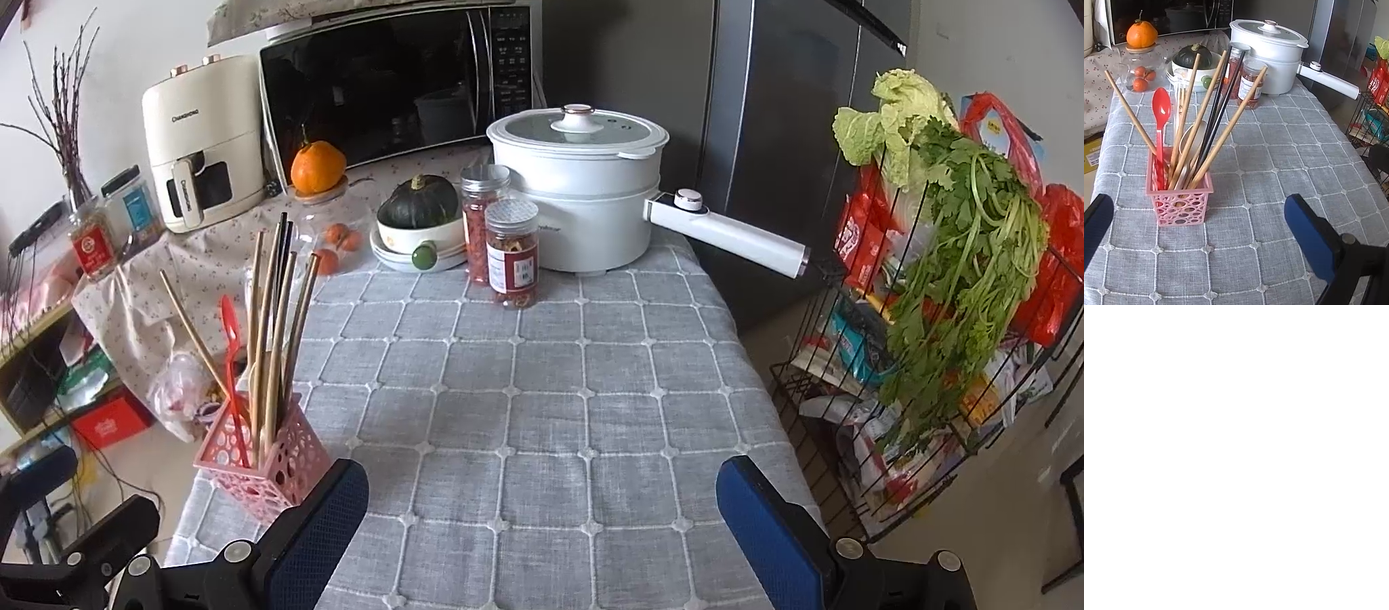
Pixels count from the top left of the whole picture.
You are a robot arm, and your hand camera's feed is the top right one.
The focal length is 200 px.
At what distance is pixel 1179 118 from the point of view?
24.3 centimetres

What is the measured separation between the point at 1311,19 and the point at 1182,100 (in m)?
0.649

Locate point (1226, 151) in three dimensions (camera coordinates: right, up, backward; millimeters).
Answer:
(-20, 1, -405)

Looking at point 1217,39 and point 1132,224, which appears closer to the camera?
point 1132,224

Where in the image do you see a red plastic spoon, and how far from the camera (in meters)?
(1161, 116), 0.235 meters

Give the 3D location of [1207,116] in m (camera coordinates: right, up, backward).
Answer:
(-0.068, 0.085, -0.471)

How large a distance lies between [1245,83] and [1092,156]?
577 millimetres

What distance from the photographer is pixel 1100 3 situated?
374mm

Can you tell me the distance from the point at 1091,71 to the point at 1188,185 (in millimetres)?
531

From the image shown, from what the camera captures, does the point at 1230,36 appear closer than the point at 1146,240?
No

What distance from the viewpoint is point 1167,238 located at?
0.265 m

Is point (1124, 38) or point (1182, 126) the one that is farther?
point (1124, 38)

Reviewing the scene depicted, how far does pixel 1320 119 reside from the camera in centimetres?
54.2

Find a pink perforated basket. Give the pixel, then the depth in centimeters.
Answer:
(1181, 202), 24.3 centimeters

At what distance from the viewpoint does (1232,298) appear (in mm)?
222

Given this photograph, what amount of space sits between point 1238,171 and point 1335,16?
0.657 metres

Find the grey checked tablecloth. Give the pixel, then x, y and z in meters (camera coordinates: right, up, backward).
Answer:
(1274, 162), at (0.076, -0.020, -0.410)

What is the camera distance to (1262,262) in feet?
0.872

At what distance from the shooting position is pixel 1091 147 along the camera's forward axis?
22.56 inches

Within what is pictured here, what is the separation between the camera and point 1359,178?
413mm

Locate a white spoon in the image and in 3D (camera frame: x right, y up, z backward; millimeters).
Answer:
(1199,131), at (-45, 26, -246)
